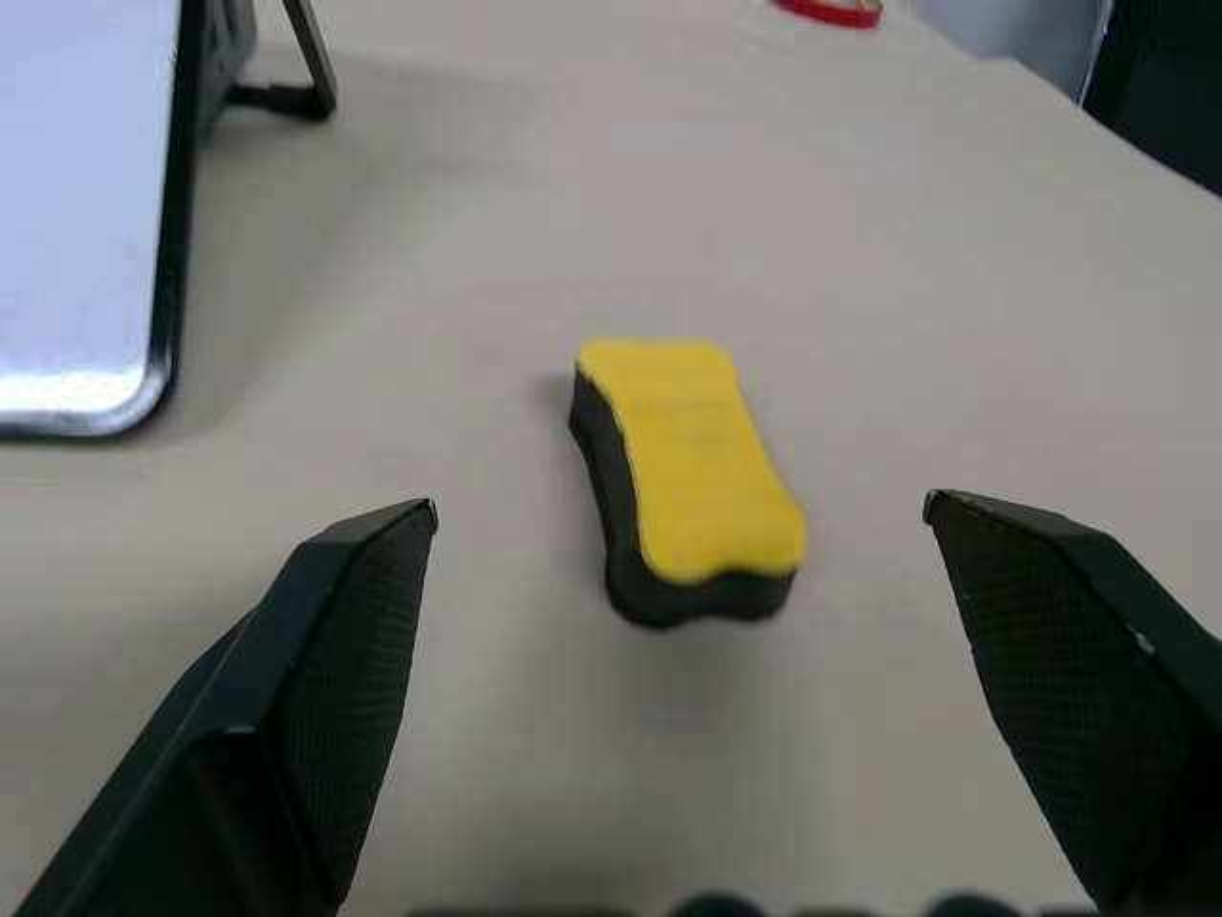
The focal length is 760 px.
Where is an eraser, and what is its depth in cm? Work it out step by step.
Position in the image: (686, 476)
Opposite edges: (595, 498), (770, 458)
Size in pixels = sqrt((770 - 595)^2 + (498 - 458)^2) = 180 px
Physical size ≈ 3.7 cm
Depth = focal length * physical size / size in pixels = 760 * 3.7 / 180 = 15.6 cm
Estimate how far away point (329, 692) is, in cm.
6.7
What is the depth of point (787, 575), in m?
0.14
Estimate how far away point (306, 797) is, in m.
0.06
